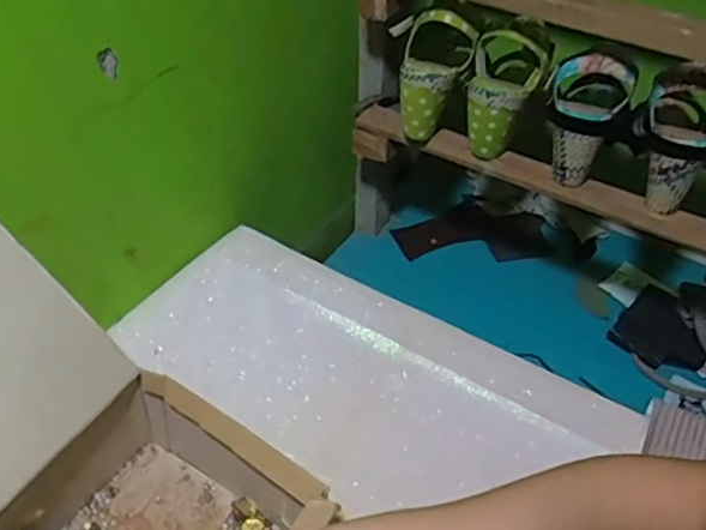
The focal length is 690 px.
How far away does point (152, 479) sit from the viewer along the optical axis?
607mm

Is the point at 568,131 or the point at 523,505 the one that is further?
the point at 568,131

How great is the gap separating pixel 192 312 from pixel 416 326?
24.0 cm

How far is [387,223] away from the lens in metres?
1.055

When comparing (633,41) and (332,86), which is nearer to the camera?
(633,41)

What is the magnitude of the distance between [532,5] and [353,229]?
479 millimetres

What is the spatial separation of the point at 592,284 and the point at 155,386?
0.640 meters

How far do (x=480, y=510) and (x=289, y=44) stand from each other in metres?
0.663

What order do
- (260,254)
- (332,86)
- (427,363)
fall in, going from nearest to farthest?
1. (427,363)
2. (260,254)
3. (332,86)

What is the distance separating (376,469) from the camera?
637 millimetres

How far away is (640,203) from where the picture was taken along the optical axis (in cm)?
71.1

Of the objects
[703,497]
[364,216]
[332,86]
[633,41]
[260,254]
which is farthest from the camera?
[364,216]

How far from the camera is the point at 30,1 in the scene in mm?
516

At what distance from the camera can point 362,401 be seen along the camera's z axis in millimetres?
673

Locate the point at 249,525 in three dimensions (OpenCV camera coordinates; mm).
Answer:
(-85, 215, 572)

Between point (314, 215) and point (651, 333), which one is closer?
point (651, 333)

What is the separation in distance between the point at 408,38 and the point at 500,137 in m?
0.164

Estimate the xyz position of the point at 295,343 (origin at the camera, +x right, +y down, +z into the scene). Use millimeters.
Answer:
(-59, 81, 718)

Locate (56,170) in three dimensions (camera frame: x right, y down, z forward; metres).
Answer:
(-0.249, -0.079, 0.589)

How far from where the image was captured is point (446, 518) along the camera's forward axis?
12.79 inches

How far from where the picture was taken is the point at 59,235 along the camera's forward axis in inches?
24.41

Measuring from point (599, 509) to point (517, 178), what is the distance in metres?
0.494

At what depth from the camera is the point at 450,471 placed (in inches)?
24.83
